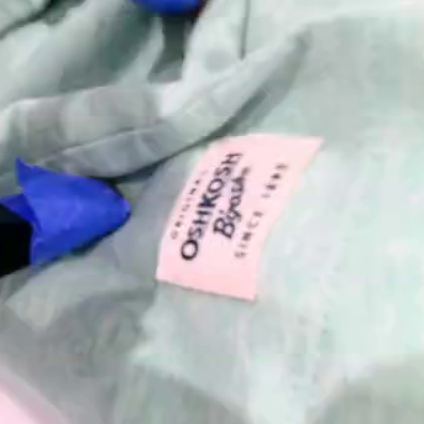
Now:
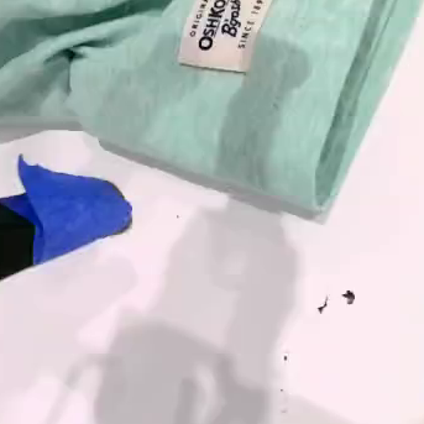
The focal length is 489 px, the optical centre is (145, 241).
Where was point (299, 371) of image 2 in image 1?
out of view
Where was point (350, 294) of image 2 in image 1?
out of view
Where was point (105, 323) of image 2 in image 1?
out of view
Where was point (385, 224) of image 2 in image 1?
out of view
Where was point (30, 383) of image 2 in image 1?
out of view
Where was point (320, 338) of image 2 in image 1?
out of view
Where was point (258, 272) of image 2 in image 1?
out of view
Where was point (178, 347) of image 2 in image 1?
out of view
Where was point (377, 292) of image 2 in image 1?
out of view
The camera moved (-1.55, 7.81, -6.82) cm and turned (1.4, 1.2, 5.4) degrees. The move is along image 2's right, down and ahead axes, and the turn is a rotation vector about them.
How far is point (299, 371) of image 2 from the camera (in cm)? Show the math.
Match in image 1: out of view, so can't triangulate
Estimated depth ≈ 12.3 cm
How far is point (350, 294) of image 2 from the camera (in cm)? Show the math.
Match in image 1: out of view, so can't triangulate
Estimated depth ≈ 12.1 cm
